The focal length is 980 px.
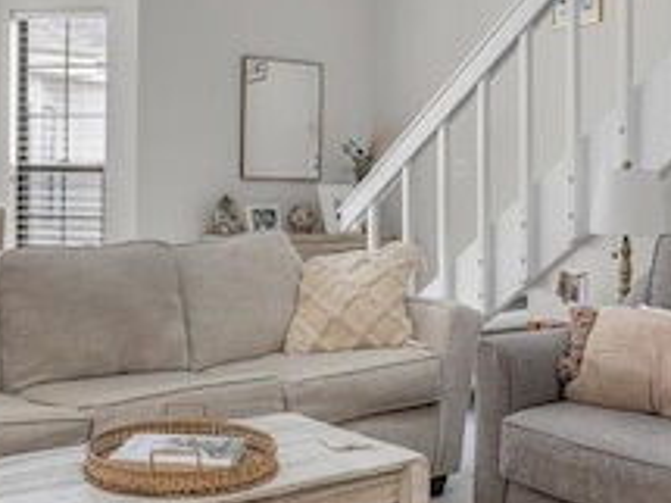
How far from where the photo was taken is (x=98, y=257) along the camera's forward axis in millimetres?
3393

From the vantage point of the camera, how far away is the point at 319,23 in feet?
20.5

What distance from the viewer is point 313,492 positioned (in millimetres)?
2206

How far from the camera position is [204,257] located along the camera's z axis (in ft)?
12.0

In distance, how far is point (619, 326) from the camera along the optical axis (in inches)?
117

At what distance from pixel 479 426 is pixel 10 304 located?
152 cm

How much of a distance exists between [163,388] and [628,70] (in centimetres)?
204

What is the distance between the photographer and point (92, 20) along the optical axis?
5.67 m

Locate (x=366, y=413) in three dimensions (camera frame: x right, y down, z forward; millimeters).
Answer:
(95, 541, 3391)

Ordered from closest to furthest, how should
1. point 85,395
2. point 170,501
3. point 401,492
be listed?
point 170,501 < point 401,492 < point 85,395

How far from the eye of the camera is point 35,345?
3.13 m

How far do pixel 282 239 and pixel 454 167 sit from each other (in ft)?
7.17

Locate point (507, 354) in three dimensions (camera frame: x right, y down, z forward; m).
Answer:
(0.49, 0.29, 2.93)

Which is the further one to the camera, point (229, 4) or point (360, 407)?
point (229, 4)

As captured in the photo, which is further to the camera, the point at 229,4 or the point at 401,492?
the point at 229,4

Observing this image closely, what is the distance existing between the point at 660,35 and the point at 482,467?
8.58 ft

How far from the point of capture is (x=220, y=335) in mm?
3543

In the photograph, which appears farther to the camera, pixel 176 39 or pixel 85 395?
pixel 176 39

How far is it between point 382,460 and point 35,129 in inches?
164

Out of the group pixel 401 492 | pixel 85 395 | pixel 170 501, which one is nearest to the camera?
pixel 170 501

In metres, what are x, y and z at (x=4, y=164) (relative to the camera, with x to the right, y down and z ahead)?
(-2.03, -0.54, 5.84)

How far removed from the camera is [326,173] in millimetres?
6372

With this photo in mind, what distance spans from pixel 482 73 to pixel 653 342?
1.64m
